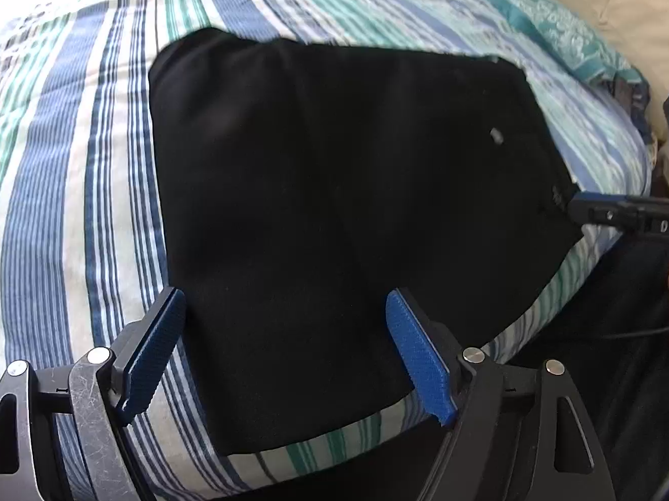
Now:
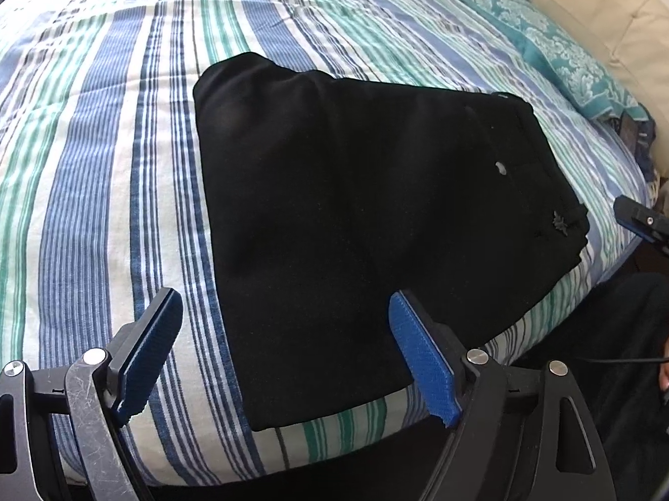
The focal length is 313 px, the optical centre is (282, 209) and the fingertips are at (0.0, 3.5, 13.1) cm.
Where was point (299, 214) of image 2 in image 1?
[261, 199]
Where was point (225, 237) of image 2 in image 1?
[178, 233]
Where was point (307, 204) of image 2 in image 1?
[270, 188]
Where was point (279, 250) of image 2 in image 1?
[238, 244]
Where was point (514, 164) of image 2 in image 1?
[510, 133]
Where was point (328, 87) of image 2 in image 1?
[294, 54]
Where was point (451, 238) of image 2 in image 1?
[445, 219]
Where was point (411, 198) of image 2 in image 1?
[396, 174]
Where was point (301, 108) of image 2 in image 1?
[263, 80]
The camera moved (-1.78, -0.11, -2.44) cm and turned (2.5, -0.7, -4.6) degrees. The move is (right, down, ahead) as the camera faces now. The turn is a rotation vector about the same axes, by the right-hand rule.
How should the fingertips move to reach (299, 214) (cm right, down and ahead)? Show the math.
Match in image 1: (261, 199)
Lens distortion: small
Without the rotation = (261, 199) rotated by (-2.5, 0.7, 4.6) degrees = (265, 211)
Shift in x = 265 − 299 = -34 px
Pixels from centre = 265 − 282 = -17 px
Depth = (focal length × move right − pixels from centre × move ahead) / shift = (313 × (-1.78) − (-17) × (-2.44)) / (-34) = (-557.14 − 41.48) / (-34) = -598.62 / (-34) = 17.6 cm
Right of the camera = (x − centre x) × depth / focal length = (299 − 282) × 17.6 / 313 = 1.0 cm
Down from the camera = (y − centre y) × depth / focal length = (214 − 209) × 17.6 / 313 = 0.3 cm
From the fingertips = (right, down, depth) − fingertips = (1.0, 0.3, 17.6) − (0.0, 3.5, 13.1) = (1.0, -3.2, 4.5) cm
Between the fingers? no
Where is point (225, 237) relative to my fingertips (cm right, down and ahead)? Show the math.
Match in image 1: (178, 233)
Lens distortion: too large to triangulate
Depth by eye ≈ 16.3 cm
Right of the camera = (x − centre x) × depth / focal length = (225 − 282) × 16.3 / 313 = -3.0 cm
Down from the camera = (y − centre y) × depth / focal length = (237 − 209) × 16.3 / 313 = 1.5 cm
From the fingertips = (right, down, depth) − fingertips = (-3.0, 1.5, 16.3) − (0.0, 3.5, 13.1) = (-3.0, -2.0, 3.2) cm
Between the fingers? no
